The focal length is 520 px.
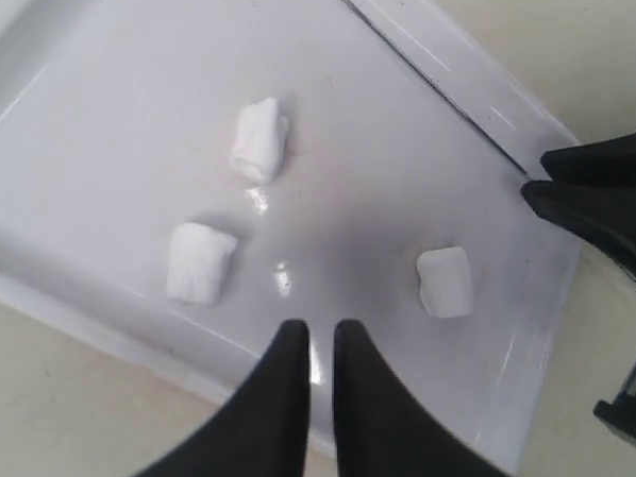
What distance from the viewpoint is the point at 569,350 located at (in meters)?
0.275

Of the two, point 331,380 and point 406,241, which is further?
point 406,241

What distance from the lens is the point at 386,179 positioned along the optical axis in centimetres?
22.4

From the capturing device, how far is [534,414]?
0.257 meters

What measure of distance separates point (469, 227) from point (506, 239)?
2.4 centimetres

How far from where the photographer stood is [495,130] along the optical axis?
0.844 feet

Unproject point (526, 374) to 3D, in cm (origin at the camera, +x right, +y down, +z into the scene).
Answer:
(9.8, 6.4, 25.1)

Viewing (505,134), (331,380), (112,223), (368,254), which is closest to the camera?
(331,380)

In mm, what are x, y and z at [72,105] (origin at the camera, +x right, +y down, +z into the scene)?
(-78, -42, 167)

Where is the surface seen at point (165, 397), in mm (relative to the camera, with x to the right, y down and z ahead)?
(-50, 52, 175)

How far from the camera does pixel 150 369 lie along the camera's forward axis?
0.168 m

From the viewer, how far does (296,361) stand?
96mm

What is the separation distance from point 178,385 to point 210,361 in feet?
0.041

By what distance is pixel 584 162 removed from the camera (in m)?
0.219

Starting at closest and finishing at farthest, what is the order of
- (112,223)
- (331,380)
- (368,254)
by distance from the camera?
(331,380) < (112,223) < (368,254)

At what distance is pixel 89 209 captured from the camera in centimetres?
16.7

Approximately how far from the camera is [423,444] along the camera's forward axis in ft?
0.234

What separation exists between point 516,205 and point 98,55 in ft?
0.648

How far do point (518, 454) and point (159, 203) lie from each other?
19.3 centimetres

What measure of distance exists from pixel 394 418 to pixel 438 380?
0.523ft

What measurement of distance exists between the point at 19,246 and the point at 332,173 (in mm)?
112

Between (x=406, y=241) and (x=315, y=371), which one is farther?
(x=406, y=241)

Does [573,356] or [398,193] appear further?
[573,356]
